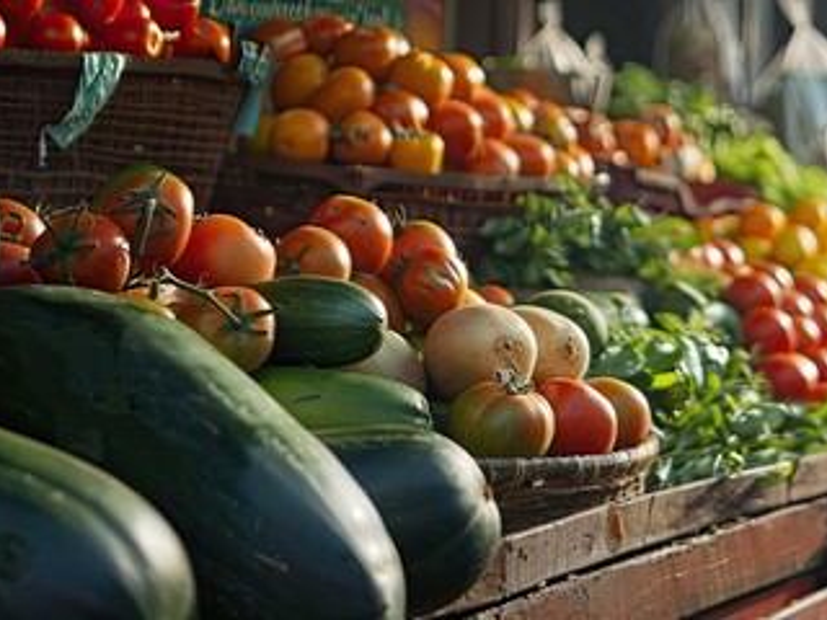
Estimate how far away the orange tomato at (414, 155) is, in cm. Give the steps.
Endpoints: (389, 153), (444, 153)
True size ≈ 13.1 cm
Size in the image = 444 - 389 = 55 px
Focal length ≈ 1940 px
Depth = focal length * true size / size in the image = 1940 * 13.1 / 55 = 462.1 cm
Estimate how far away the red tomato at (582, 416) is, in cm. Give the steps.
Endpoints: (538, 386), (612, 450)
True size ≈ 16.6 cm
Size in the image = sqrt((612 - 538)^2 + (450 - 386)^2) = 98 px
Depth = focal length * true size / size in the image = 1940 * 16.6 / 98 = 328.6 cm
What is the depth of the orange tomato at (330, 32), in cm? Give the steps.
Endpoints: (342, 17), (311, 50)
True size ≈ 11.7 cm
Size in the image = sqrt((342 - 311)^2 + (50 - 17)^2) = 45 px
Depth = focal length * true size / size in the image = 1940 * 11.7 / 45 = 504.4 cm
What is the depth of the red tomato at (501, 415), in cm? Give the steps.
Endpoints: (447, 422), (555, 422)
True size ≈ 17.0 cm
Size in the image = 555 - 447 = 108 px
Depth = focal length * true size / size in the image = 1940 * 17.0 / 108 = 305.4 cm
